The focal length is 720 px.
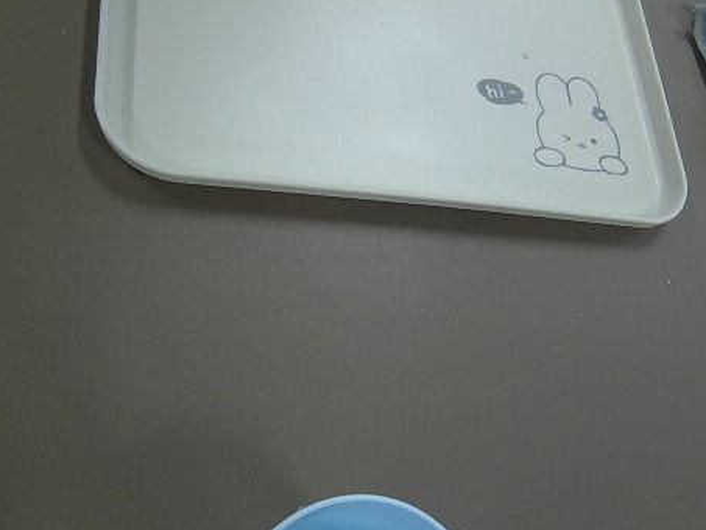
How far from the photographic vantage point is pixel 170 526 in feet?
0.855

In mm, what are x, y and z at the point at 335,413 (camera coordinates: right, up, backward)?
(-7, -61, -297)

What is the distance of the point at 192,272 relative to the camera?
0.995 feet

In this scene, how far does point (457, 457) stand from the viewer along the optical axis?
0.305 m

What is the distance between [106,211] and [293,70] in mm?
117

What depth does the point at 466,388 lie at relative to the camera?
0.320 metres

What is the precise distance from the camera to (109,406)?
27.2cm

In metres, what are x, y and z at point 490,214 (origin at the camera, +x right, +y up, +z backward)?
(0.069, 0.025, -0.364)

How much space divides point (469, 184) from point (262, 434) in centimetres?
16.4

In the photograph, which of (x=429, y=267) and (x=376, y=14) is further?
(x=376, y=14)

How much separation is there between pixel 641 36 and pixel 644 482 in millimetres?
273

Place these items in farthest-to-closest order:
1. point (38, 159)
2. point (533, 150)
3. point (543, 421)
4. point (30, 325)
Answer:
point (533, 150)
point (543, 421)
point (38, 159)
point (30, 325)

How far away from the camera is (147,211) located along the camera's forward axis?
30.8 cm

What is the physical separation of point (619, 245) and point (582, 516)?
0.481 ft

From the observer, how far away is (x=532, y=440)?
31.9cm

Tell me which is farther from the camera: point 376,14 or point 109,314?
point 376,14

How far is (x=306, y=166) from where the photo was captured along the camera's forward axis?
340 mm

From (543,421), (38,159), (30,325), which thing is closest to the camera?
(30,325)

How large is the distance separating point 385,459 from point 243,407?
6.2 centimetres

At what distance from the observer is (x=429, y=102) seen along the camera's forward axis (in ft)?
1.244

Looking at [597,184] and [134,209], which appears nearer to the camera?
[134,209]

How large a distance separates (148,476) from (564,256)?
0.739 ft

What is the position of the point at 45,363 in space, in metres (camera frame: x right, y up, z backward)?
(-0.113, -0.037, -0.271)
